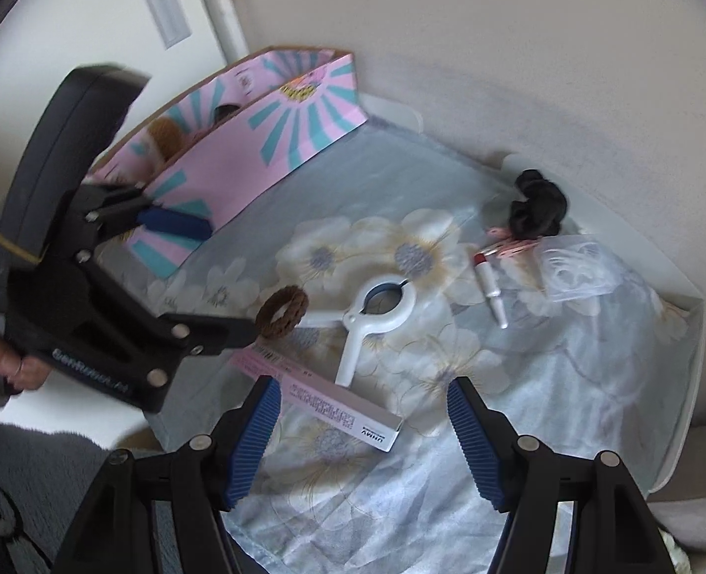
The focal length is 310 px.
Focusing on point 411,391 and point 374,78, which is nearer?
point 411,391

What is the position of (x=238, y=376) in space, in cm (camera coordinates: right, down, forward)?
(-8.6, 6.6, 20.8)

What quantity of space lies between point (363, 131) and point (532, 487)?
365 millimetres

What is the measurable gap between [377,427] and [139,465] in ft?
0.450

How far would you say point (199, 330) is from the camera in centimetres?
11.1

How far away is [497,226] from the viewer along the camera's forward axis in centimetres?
24.3

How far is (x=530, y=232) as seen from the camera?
209mm

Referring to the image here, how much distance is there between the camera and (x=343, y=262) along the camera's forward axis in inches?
9.55

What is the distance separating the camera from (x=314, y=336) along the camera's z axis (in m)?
0.213

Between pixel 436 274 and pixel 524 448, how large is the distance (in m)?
0.173

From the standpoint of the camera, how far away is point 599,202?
20.0 centimetres

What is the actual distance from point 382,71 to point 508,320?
286 mm

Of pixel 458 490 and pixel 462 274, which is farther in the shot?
pixel 462 274

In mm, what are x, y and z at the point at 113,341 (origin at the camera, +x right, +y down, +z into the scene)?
(-78, 16, 75)

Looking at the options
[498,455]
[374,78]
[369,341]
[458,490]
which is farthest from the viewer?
[374,78]

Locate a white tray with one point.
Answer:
(685, 396)

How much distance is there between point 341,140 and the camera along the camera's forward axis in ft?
1.068

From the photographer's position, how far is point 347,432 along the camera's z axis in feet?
0.566
